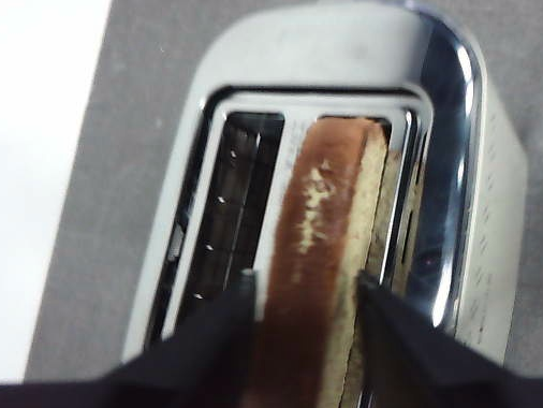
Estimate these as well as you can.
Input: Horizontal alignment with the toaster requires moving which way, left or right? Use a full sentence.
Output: From the hand's current position, the toaster is to the right.
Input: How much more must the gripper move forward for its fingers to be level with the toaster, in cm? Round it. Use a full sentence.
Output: To be level with the toaster, the gripper must still advance 10 cm.
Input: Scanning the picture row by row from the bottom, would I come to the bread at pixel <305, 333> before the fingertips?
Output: Yes.
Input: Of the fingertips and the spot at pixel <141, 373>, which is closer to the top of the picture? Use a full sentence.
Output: The fingertips are nearer the top of the picture than the spot at pixel <141, 373>.
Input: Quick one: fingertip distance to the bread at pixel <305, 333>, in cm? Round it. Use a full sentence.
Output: Right now, the bread at pixel <305, 333> is 2 cm from the gripper tips.
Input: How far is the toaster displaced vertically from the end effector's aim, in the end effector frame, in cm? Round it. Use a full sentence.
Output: The TCP, moving up or down in the tool frame to center on the toaster, needs to go 5 cm up.
